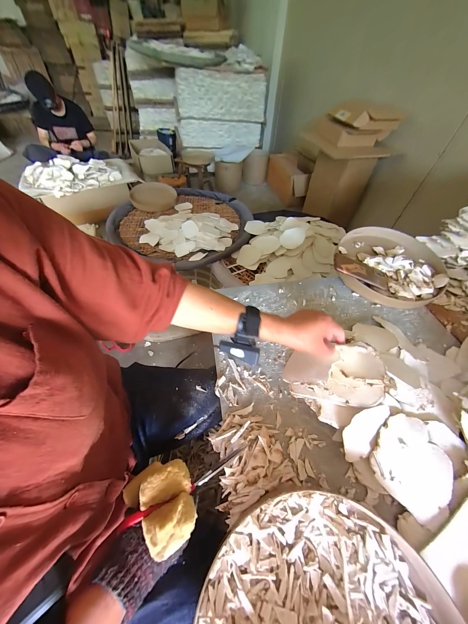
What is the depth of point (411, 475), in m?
0.322
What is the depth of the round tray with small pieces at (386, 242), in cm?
62.9
